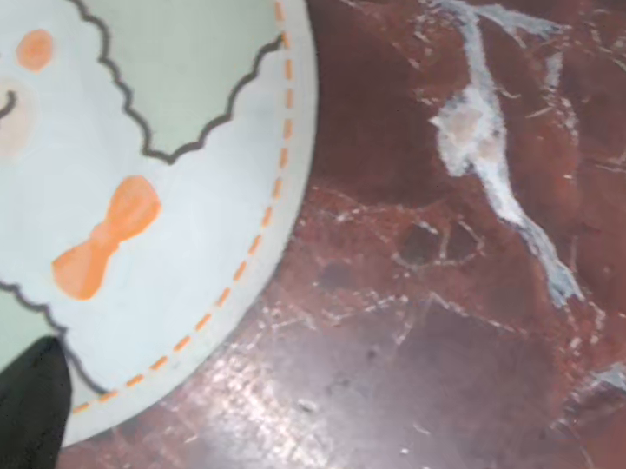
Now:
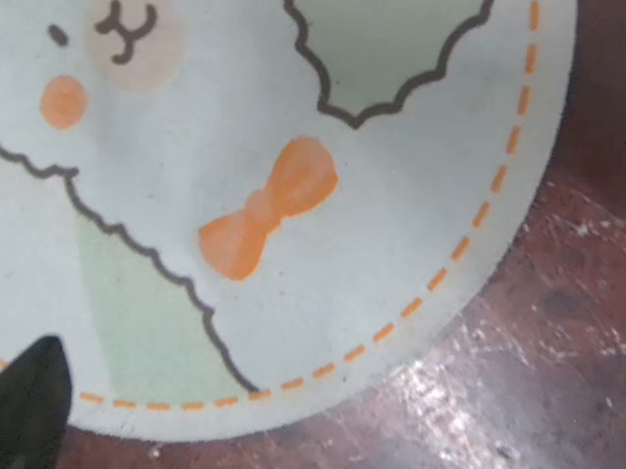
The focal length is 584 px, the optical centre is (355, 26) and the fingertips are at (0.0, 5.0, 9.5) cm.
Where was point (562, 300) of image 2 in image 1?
[333, 274]
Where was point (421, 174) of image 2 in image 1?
[222, 192]
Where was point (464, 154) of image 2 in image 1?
[250, 172]
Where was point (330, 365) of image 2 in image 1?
[163, 357]
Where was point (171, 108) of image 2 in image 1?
[29, 168]
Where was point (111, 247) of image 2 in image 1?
out of view
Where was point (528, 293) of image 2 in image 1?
[309, 273]
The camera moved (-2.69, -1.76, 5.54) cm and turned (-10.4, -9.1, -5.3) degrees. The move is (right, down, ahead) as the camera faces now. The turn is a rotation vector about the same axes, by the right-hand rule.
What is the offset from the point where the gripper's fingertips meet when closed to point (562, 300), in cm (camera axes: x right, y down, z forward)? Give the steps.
Match in image 1: (333, 274)
Lens distortion: small
Without the rotation = (333, 274) rotated by (10.4, 9.1, 5.3) degrees = (408, 159)
Disparity in x = 408 - 562 = -154 px
Pixels from centre = 408 - 355 = 53 px
Depth = (focal length × move right - pixels from centre × move ahead) / disparity = (584 × (-2.69) - 53 × 5.54) / (-154) = (-1570.96 - 293.62) / (-154) = -1864.58 / (-154) = 12.1 cm
Right of the camera ≈ 4.3 cm
Down from the camera ≈ 5.3 cm
Offset = (right, down, depth) - fingertips = (4.3, 5.3, 12.1) - (0.0, 5.0, 9.5) = (4.3, 0.3, 2.6) cm
Is that point where the fingertips would close? no
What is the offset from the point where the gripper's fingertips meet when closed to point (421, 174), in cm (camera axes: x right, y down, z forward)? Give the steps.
Match in image 1: (222, 192)
Lens distortion: small
Without the rotation = (222, 192) rotated by (10.4, 9.1, 5.3) degrees = (311, 71)
Disparity in x = 311 - 421 = -110 px
Pixels from centre = 311 - 355 = -44 px
Depth = (focal length × move right - pixels from centre × move ahead) / disparity = (584 × (-2.69) - (-44) × 5.54) / (-110) = (-1570.96 - (-243.76)) / (-110) = -1327.2 / (-110) = 12.1 cm
Right of the camera ≈ 1.4 cm
Down from the camera ≈ 2.9 cm
Offset = (right, down, depth) - fingertips = (1.4, 2.9, 12.1) - (0.0, 5.0, 9.5) = (1.4, -2.1, 2.6) cm
Is that point where the fingertips would close? no
